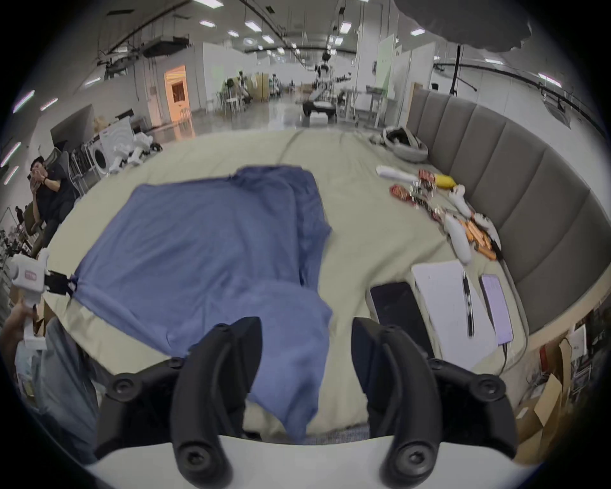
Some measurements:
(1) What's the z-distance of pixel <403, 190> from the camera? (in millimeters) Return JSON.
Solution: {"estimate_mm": 450}
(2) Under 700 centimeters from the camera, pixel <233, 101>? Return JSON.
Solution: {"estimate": true}
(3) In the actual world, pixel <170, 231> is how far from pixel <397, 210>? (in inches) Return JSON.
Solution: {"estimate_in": 20.8}
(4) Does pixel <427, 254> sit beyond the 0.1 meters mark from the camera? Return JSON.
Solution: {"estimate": true}
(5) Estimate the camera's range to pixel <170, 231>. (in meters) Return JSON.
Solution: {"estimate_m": 0.328}
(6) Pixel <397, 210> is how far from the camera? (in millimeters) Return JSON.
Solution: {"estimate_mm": 399}
